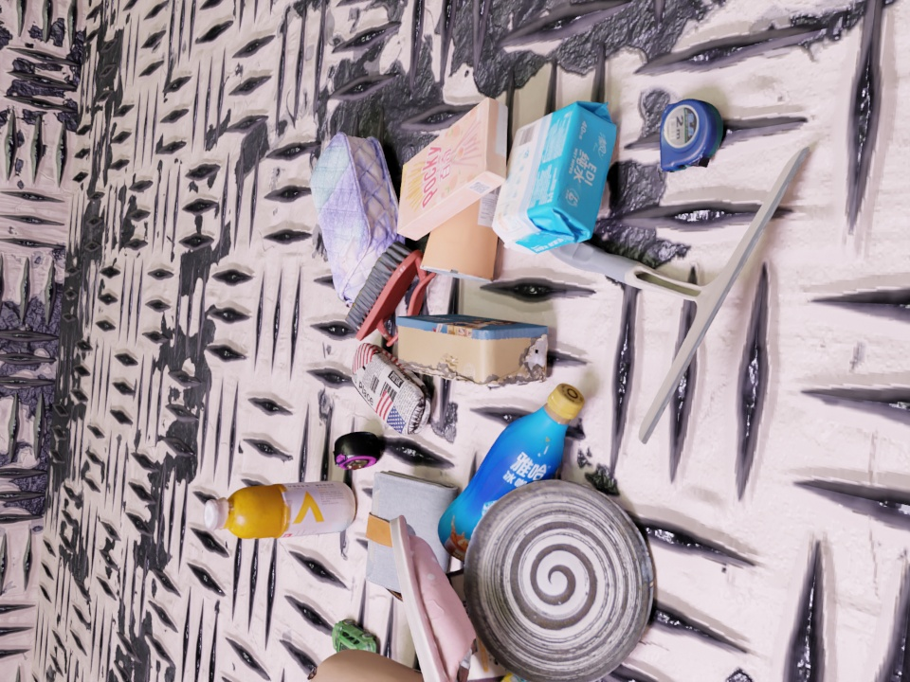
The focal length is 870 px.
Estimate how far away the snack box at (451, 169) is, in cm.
86.8
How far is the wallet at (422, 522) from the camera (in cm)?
97.0
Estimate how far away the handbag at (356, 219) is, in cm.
110.0
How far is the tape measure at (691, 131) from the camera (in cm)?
71.2
